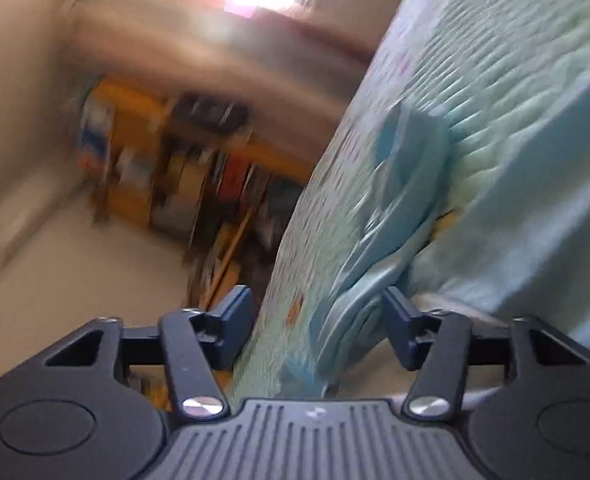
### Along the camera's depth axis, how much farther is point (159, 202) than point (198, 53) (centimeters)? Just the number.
45

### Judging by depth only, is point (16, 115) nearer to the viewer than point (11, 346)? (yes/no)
no

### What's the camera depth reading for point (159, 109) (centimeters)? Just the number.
215

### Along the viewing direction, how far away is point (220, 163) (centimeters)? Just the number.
228

